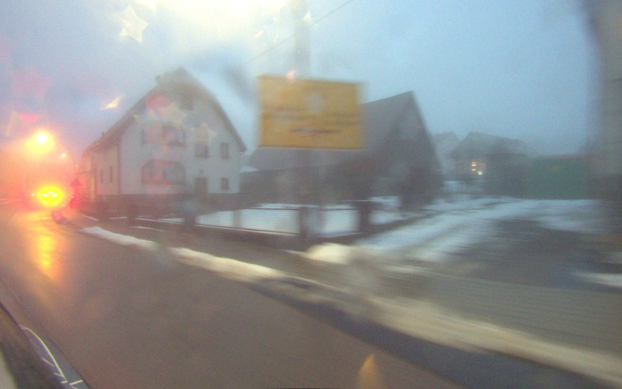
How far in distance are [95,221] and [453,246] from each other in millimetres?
21304

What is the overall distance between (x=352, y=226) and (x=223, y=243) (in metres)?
3.86

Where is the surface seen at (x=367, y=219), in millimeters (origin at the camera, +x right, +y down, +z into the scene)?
(1717, 706, 8981)

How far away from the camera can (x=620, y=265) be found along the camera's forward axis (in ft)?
19.2

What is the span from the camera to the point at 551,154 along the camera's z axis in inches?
680

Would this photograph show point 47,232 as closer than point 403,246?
No

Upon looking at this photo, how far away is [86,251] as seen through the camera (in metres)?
9.17

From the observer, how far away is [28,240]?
480 inches

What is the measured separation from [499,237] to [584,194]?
1251cm

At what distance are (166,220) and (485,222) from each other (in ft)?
39.6

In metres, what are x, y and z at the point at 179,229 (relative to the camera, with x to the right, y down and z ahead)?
(-4.73, 1.28, 12.04)

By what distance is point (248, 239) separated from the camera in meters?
9.28

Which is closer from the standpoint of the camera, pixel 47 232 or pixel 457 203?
pixel 457 203

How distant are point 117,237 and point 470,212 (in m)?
12.7

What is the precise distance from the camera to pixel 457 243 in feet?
25.5

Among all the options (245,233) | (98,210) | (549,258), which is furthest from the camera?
(98,210)

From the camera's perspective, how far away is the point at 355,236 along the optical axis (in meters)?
8.37

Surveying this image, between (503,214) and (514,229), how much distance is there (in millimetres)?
2548

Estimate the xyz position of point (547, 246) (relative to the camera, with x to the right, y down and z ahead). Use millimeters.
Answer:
(5108, 1102, 6846)

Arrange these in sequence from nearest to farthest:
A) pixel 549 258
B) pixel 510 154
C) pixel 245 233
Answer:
pixel 549 258
pixel 245 233
pixel 510 154

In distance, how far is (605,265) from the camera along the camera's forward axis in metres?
6.12

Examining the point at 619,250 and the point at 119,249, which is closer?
the point at 619,250

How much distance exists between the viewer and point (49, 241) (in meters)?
11.6
